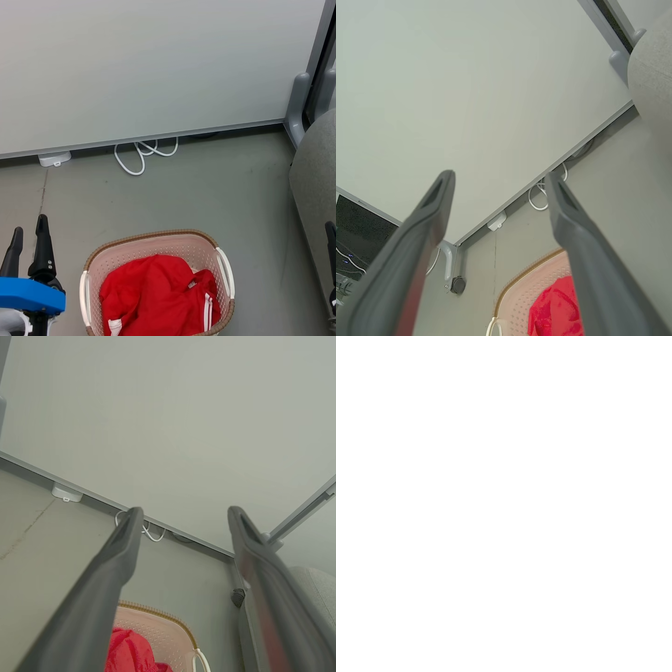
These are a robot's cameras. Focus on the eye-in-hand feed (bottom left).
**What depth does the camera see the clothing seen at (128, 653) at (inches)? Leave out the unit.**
17.9

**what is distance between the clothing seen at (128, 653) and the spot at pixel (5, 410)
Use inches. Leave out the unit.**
26.5

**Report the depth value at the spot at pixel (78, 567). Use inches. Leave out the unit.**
26.0

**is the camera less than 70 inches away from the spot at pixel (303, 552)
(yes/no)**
Yes

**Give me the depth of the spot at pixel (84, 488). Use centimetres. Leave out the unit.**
77.6

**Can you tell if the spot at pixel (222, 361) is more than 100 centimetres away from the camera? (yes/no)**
No

